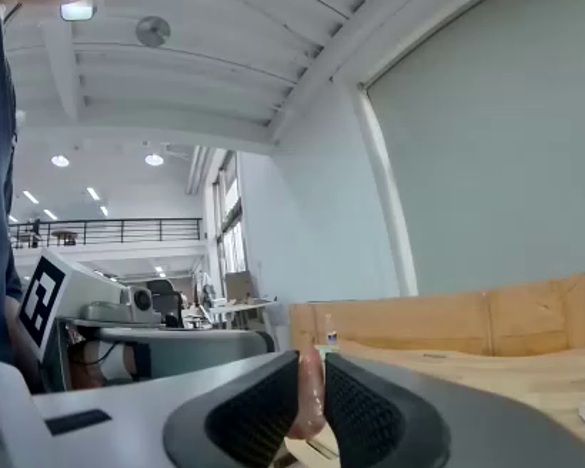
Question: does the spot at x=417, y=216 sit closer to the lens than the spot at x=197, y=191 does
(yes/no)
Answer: yes

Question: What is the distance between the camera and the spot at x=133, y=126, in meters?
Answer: about 1.66 m

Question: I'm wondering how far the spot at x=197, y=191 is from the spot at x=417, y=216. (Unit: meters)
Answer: about 6.76 m

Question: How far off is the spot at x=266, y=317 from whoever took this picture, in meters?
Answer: about 1.94 m

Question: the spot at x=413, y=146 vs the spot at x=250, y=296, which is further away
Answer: the spot at x=250, y=296

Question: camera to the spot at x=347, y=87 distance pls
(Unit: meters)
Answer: about 1.48 m

